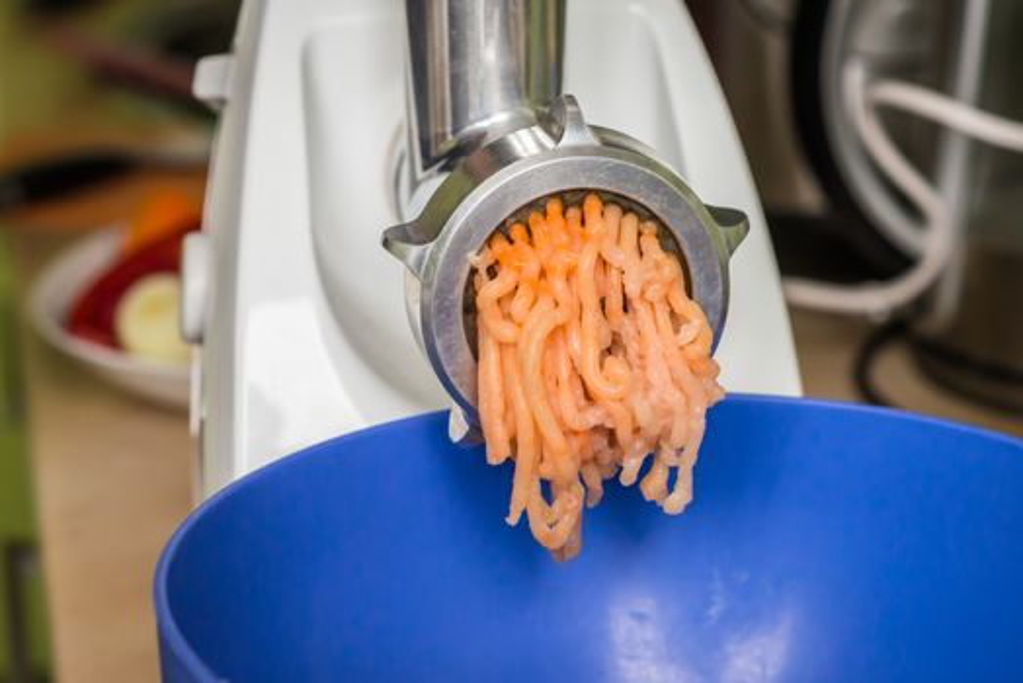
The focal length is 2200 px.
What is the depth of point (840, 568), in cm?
63.1
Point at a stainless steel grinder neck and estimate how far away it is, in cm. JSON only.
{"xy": [528, 186], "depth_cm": 57.1}
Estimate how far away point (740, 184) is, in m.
0.71
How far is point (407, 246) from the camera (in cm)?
57.4
